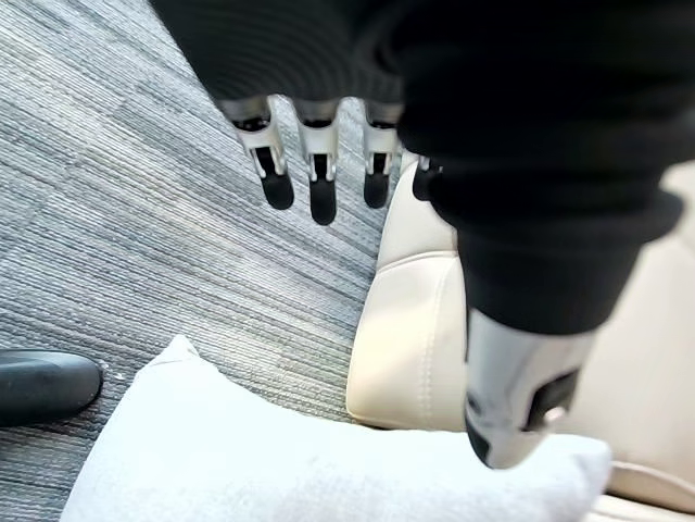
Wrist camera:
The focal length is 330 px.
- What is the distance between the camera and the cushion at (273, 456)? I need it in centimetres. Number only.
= 19.4
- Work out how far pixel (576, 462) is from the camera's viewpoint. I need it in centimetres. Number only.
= 16.3
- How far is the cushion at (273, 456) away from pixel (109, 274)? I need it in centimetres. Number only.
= 31.2
